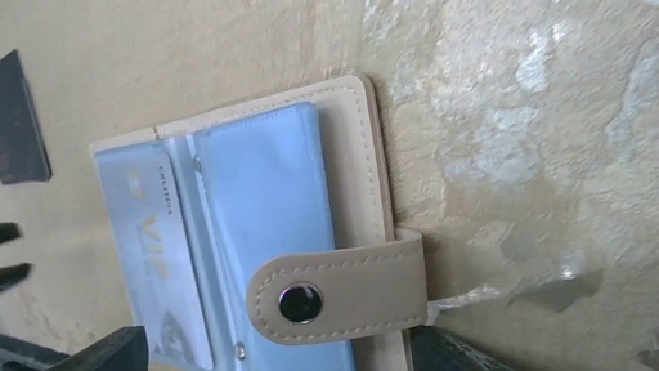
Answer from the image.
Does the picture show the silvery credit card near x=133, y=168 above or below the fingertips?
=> above
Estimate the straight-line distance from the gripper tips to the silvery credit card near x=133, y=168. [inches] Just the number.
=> 4.2
